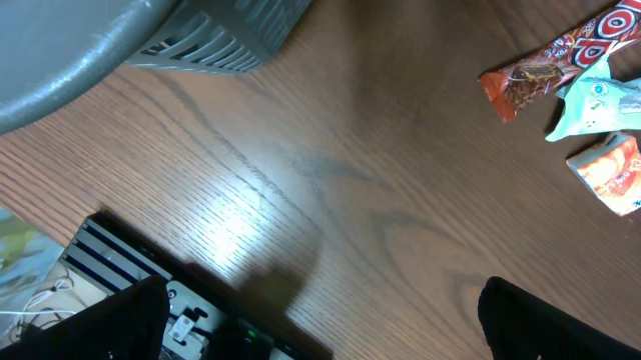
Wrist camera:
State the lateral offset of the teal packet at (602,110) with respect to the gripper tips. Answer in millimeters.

About 246 millimeters right.

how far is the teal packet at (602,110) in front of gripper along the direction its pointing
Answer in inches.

8.3 inches forward.

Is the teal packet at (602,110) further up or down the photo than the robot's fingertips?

In the photo, the teal packet at (602,110) appears further up.

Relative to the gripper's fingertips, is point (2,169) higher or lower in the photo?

In the photo, point (2,169) appears higher than the gripper's fingertips.

